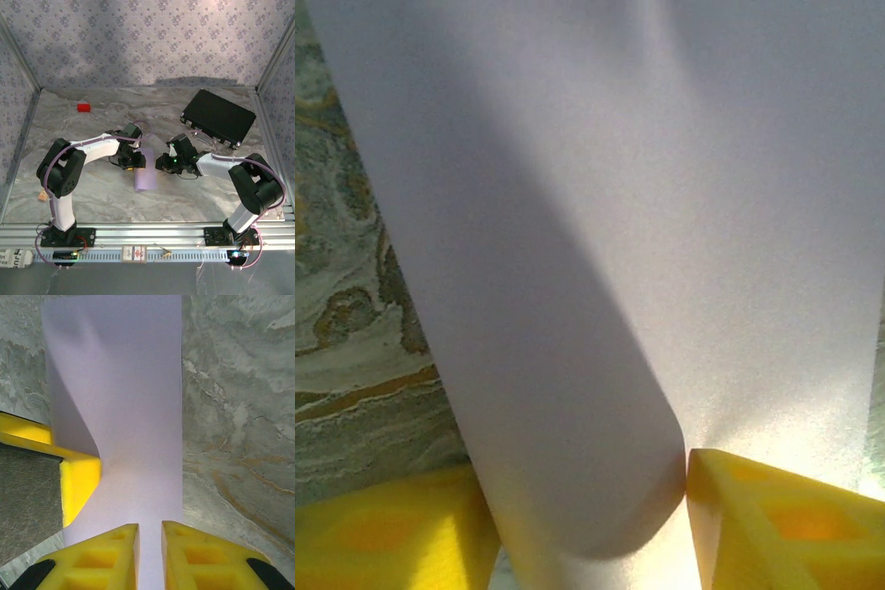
What lateral offset separates the rolled paper at (672, 184) from the gripper's fingertips (cm)?
-> Right 1.3 cm
What is the remaining forward travel for the fingers to reach the rolled paper at (672, 184) (cm)?
-> 0.8 cm
